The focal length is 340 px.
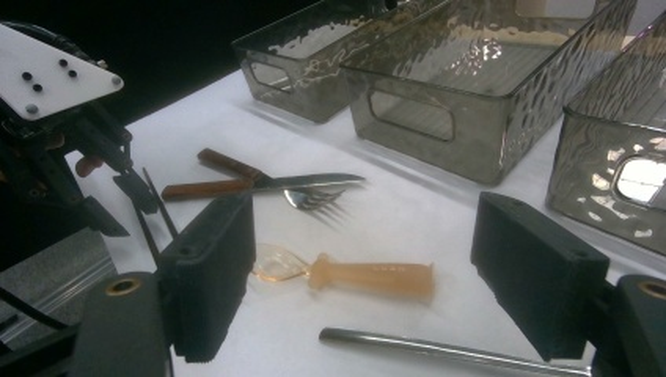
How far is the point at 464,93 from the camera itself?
0.222 meters

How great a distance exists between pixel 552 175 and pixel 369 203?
126mm

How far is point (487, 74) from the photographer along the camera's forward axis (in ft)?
1.261

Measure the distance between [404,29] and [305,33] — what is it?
0.197 m

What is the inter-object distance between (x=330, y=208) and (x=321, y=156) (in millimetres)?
77

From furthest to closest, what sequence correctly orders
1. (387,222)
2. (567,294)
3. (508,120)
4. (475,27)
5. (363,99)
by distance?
(475,27)
(363,99)
(387,222)
(508,120)
(567,294)

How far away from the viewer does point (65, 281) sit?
4.031 ft

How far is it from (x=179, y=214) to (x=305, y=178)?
124 mm

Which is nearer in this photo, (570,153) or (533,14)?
(570,153)

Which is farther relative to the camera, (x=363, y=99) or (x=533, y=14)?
(x=533, y=14)

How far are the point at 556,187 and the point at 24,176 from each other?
1.164 ft

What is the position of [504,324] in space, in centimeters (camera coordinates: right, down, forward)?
(9.3, 7.3, 18.4)

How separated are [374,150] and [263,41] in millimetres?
238

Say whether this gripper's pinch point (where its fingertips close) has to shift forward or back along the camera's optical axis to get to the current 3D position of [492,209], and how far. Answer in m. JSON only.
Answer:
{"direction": "back", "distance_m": 0.021}

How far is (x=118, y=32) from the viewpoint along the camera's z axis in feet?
3.216

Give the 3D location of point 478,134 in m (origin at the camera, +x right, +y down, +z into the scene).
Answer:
(0.100, -0.038, 0.234)

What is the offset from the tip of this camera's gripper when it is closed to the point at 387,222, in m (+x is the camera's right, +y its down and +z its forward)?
(0.032, 0.018, 0.145)

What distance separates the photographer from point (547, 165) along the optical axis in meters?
0.263

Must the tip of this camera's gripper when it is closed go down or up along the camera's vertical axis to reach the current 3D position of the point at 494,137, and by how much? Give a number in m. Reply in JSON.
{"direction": "up", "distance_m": 0.041}

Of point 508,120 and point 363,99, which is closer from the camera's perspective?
point 508,120

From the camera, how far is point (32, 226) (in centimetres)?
124.6

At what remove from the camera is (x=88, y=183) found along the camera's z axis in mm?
402

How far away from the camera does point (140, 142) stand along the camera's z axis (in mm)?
452

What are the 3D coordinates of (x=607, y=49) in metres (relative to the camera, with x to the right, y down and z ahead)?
(0.257, -0.131, 0.317)

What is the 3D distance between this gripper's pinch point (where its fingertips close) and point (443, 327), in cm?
11.8

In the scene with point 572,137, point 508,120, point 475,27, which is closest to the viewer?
point 572,137

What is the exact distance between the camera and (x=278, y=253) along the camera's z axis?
25.6 cm
